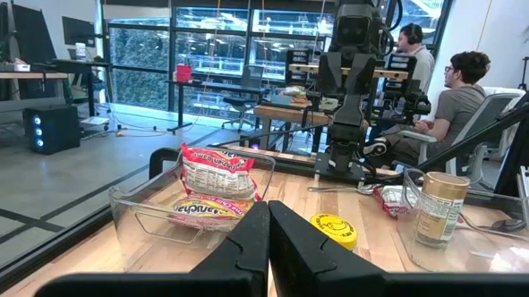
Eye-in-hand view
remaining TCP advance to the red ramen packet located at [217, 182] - 32.5 centimetres.
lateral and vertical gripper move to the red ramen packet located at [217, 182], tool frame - 5.5 centimetres to the left, 12.9 centimetres down.
